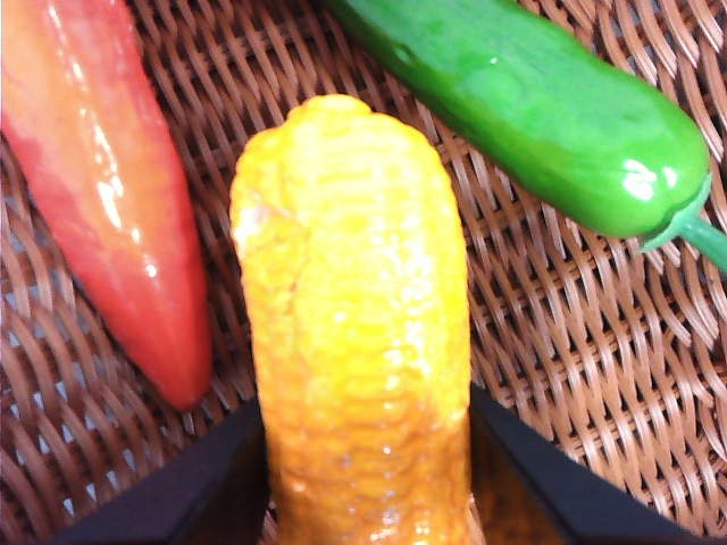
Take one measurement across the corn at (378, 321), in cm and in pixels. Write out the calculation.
True span ≈ 3.9 cm
Edges: (251, 331), (468, 314)
Span in pixels = sqrt((468 - 251)^2 + (331 - 314)^2) = 218 px
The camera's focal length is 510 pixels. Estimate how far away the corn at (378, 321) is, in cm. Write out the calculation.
Distance from the camera = focal length * true span / span in pixels = 510 * 3.9 / 218 = 9.1 cm
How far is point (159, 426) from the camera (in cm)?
13.6
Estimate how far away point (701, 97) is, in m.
0.140
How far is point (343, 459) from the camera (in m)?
0.086
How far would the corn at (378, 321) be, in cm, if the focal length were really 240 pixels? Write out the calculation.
Distance from the camera = focal length * true span / span in pixels = 240 * 3.9 / 218 = 4.3 cm
